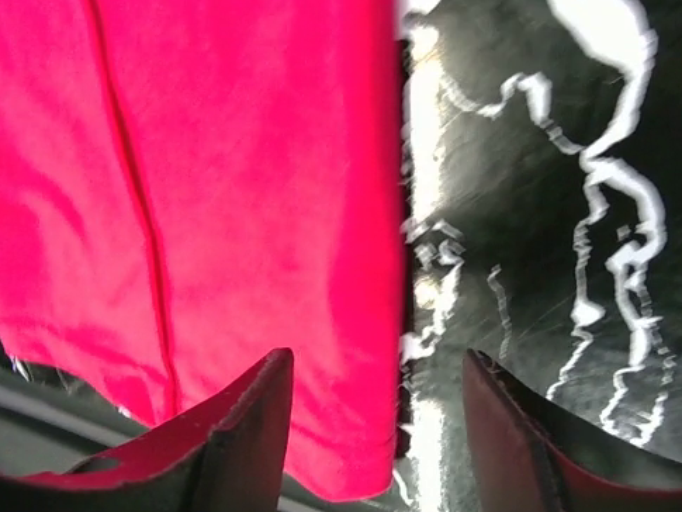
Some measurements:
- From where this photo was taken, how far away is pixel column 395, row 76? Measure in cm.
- It's roughly 14.6cm from the lens.
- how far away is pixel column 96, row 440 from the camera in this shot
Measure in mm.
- About 316mm.
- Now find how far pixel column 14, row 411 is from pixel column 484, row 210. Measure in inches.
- Looks like 13.2in.
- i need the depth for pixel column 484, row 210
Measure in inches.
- Maybe 5.8in.
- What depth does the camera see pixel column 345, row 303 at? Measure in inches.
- 6.9in from the camera.
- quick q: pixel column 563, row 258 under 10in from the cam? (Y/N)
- Y.
